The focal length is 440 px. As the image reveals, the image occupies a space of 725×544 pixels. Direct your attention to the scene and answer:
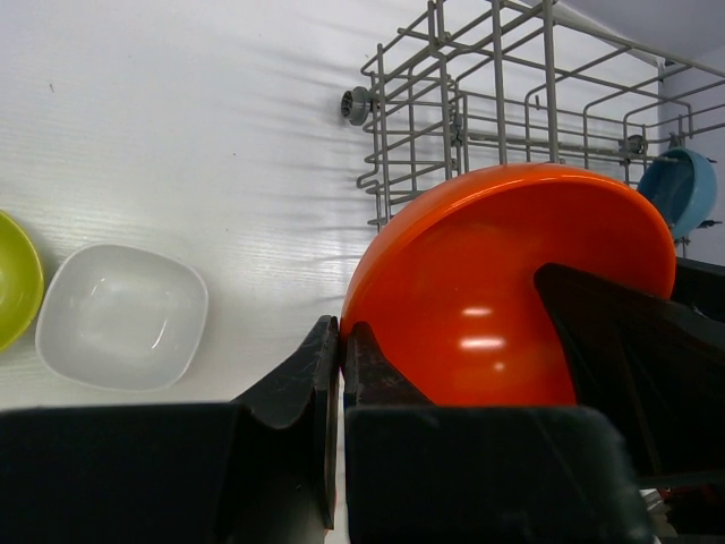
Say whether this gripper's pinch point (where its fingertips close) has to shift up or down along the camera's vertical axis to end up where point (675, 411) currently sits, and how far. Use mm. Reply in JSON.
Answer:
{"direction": "down", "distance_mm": 23}

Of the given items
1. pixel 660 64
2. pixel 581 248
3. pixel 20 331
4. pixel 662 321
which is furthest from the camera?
pixel 660 64

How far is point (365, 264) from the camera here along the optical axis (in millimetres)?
130

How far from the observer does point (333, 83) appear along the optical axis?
43.9cm

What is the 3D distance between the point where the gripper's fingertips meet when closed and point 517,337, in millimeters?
76

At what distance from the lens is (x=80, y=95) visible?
33.7cm

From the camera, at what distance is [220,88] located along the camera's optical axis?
387 millimetres

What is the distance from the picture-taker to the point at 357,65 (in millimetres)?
452

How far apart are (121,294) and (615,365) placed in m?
0.331

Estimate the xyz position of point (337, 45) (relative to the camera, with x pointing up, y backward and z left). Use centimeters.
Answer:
(23.3, -44.2, 2.9)

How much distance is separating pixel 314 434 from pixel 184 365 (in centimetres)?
28.9

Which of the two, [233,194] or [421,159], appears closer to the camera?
[233,194]

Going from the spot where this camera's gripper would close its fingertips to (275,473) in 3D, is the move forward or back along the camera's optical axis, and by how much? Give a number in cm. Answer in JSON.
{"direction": "back", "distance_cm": 9.7}

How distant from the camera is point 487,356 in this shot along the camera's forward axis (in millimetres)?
182

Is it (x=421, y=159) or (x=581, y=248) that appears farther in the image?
(x=421, y=159)

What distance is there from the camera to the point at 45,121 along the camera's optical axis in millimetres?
326

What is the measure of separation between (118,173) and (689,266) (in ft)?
1.226

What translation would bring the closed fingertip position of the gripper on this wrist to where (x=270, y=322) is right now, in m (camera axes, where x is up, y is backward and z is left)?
(-0.024, -0.255, 0.081)

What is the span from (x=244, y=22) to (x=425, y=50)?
18.1 cm

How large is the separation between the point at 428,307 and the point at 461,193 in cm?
6.4

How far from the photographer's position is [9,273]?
0.988ft

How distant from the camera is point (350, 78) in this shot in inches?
17.65

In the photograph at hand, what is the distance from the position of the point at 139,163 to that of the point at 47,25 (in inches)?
4.49

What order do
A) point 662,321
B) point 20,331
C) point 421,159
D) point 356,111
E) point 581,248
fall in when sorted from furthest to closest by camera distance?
1. point 421,159
2. point 356,111
3. point 20,331
4. point 581,248
5. point 662,321

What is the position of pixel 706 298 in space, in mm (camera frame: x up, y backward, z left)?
(-7, -148, -115)

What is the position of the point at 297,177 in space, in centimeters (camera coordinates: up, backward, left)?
(9.6, -42.0, 6.5)

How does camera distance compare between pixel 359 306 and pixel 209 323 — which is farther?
pixel 209 323
